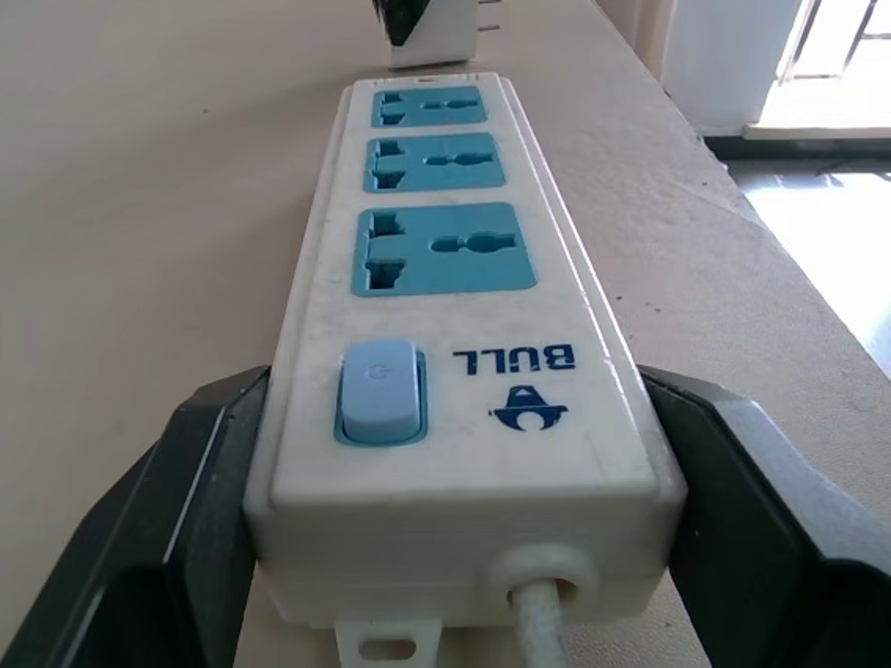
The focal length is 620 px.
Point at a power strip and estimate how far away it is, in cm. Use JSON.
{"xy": [462, 448], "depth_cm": 8.1}
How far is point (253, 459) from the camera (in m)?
0.084
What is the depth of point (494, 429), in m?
0.083
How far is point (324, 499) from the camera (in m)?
0.077
